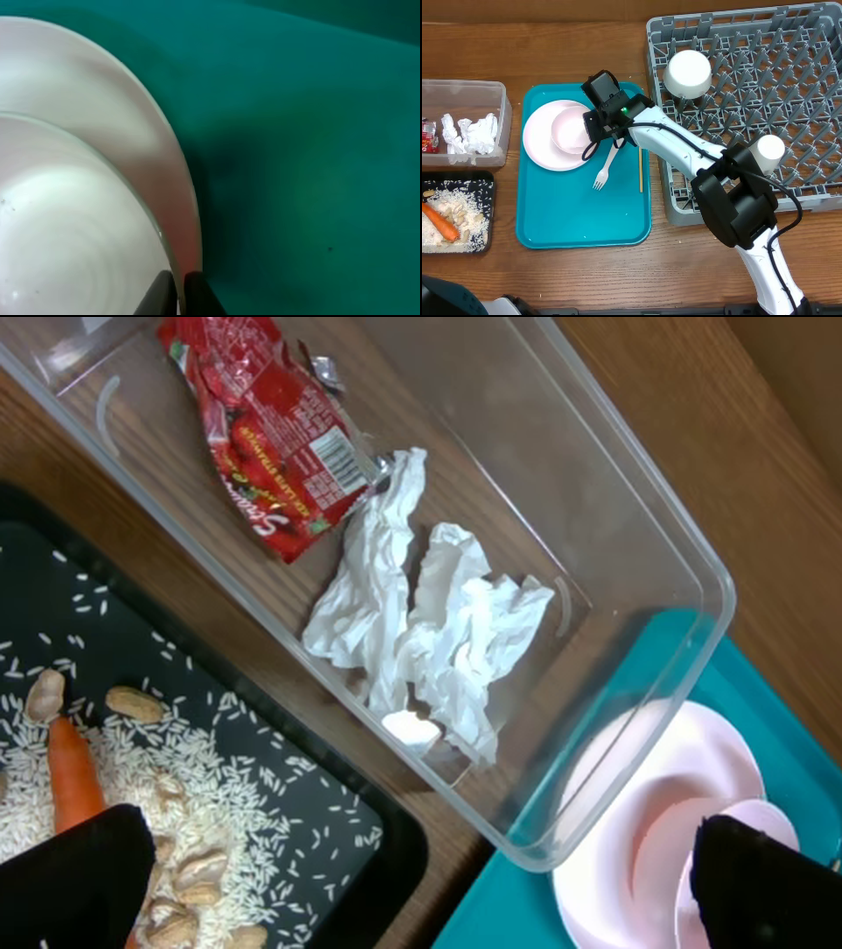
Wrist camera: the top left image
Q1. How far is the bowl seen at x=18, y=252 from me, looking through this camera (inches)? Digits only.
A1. 5.1

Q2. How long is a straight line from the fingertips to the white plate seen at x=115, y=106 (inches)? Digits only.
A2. 2.8

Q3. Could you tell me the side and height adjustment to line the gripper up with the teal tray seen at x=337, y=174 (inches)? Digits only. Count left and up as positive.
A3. -2.3, 0.9

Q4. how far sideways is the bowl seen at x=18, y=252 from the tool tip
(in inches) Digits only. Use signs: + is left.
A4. 2.6

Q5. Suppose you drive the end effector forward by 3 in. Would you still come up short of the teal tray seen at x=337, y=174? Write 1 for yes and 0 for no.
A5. 0

